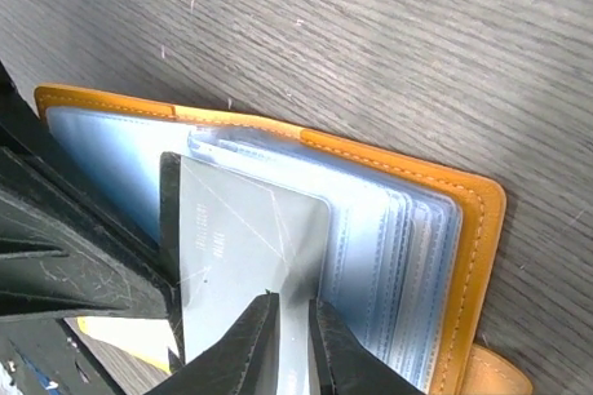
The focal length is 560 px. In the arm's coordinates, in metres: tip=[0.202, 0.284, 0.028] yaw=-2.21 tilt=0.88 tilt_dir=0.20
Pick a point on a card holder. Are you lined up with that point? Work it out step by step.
Card holder: pixel (467, 371)
Spot straight below the gripper: (302, 304)
Error right in the picture ≈ 0.044 m
Error up in the picture ≈ -0.009 m
Picture right, in the arm's axes = (cos(yaw), sin(yaw)) = (cos(-2.21), sin(-2.21)) = (-0.597, -0.803)
Picture up, in the arm's axes = (-sin(yaw), cos(yaw)) = (0.803, -0.597)
Move = error right × picture right + error up × picture up = 0.044 × (-0.597, -0.803) + (-0.009) × (0.803, -0.597) = (-0.033, -0.030) m
Target = tip + move = (0.202, 0.284) + (-0.033, -0.030) = (0.169, 0.254) m
Length of the move = √((-0.033)² + (-0.030)²) = 0.045 m
Lined up (within 0.02 m)? 0.045 ≥ 0.02, so no
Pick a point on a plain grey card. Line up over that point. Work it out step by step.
Plain grey card: pixel (253, 225)
Spot straight below the gripper: (302, 304)
Error right in the picture ≈ -0.015 m
Error up in the picture ≈ 0.020 m
Picture right, in the arm's axes = (cos(yaw), sin(yaw)) = (cos(-2.21), sin(-2.21)) = (-0.597, -0.803)
Picture up, in the arm's axes = (-sin(yaw), cos(yaw)) = (0.803, -0.597)
Move = error right × picture right + error up × picture up = -0.015 × (-0.597, -0.803) + 0.020 × (0.803, -0.597) = (0.025, 0.000) m
Target = tip + move = (0.202, 0.284) + (0.025, 0.000) = (0.227, 0.284) m
Length of the move = √(0.025² + 0.000²) = 0.025 m
Lined up already (within 0.02 m)? 0.025 ≥ 0.02, so no
